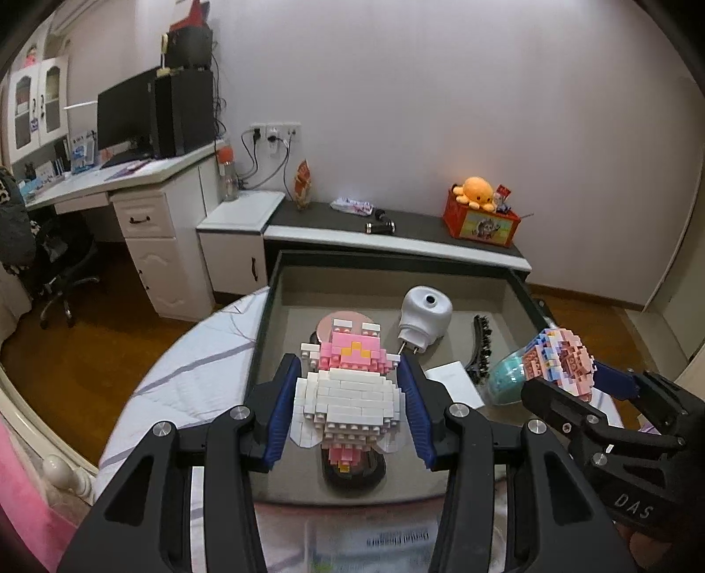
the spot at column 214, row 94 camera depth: 36.1 inches.
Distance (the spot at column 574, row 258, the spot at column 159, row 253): 93.5 inches.
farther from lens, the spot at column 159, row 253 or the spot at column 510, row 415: The spot at column 159, row 253.
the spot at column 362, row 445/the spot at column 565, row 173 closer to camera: The spot at column 362, row 445.
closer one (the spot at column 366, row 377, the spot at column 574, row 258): The spot at column 366, row 377.
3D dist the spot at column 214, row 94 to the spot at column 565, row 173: 73.9 inches.
